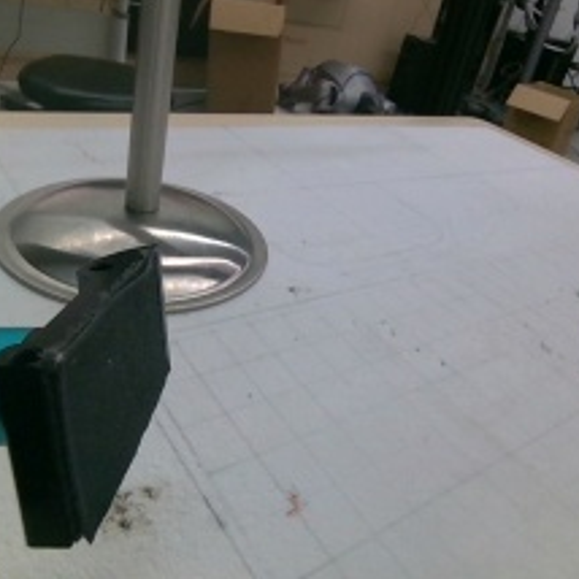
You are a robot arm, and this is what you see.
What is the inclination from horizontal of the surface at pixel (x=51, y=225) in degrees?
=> Around 7 deg
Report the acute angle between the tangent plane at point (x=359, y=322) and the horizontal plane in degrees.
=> Around 0 deg
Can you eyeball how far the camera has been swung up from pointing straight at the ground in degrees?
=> Around 57 deg
